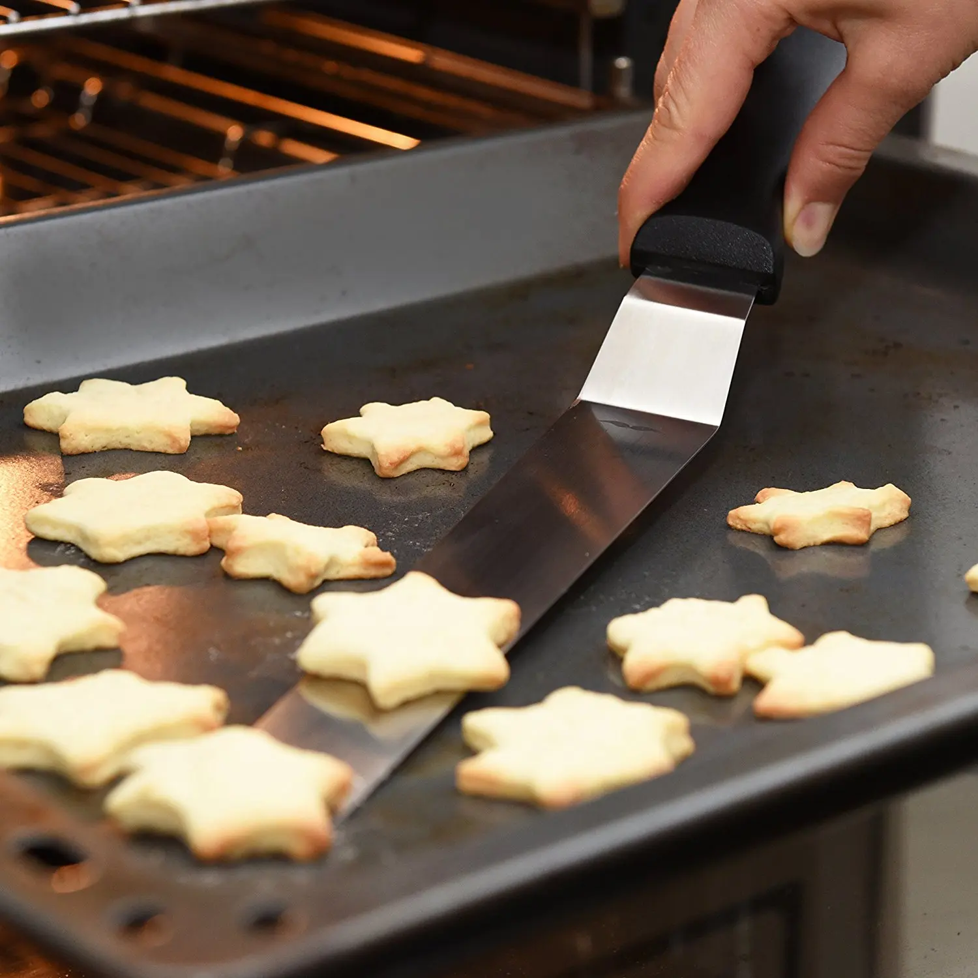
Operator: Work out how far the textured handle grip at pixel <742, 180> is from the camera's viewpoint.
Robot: 30.3 inches.
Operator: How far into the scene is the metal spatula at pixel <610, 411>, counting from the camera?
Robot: 29.3 inches.
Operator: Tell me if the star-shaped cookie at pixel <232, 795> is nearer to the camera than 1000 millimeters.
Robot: Yes.
